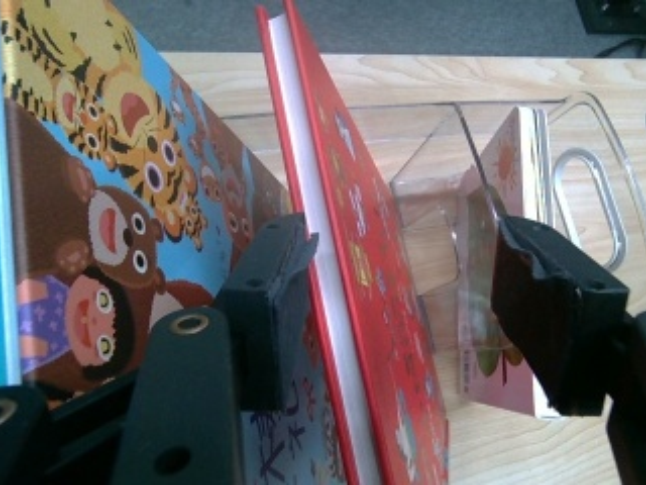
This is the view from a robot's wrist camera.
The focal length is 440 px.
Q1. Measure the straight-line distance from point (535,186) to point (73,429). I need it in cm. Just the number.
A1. 24.3

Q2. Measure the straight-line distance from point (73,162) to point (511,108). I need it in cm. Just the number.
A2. 25.4

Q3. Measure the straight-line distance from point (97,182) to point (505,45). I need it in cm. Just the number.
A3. 146.4

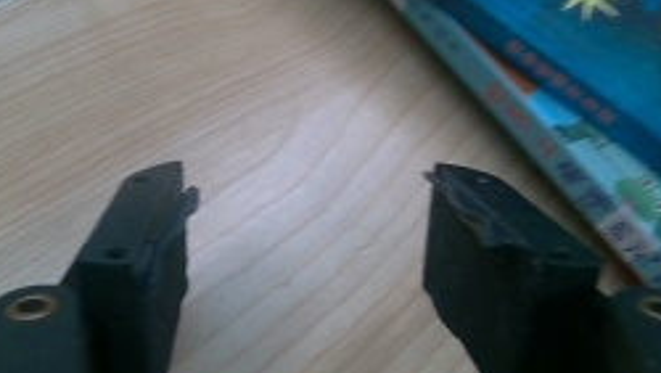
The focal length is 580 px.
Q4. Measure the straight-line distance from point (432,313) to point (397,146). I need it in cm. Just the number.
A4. 4.4

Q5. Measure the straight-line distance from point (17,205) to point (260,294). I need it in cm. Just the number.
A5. 5.9

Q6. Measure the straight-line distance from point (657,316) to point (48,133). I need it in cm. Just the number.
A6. 12.5

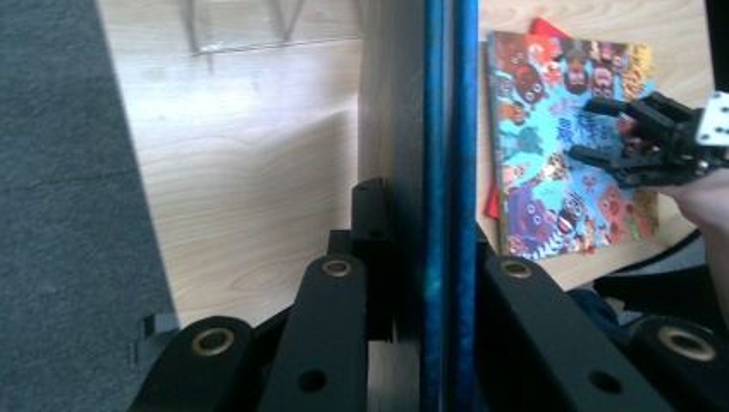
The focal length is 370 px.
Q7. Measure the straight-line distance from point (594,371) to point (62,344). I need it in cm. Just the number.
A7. 108.3

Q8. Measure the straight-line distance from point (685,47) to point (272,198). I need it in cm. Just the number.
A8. 64.9

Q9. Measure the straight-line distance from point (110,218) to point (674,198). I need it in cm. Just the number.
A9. 103.5

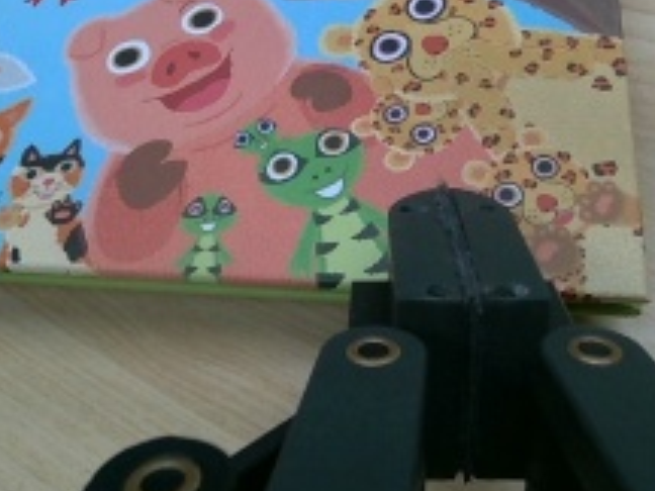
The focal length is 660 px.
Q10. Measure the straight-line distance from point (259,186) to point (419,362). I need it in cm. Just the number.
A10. 7.1

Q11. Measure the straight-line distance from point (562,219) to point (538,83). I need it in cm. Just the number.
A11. 3.3

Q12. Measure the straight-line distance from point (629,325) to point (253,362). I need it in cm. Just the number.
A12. 7.1

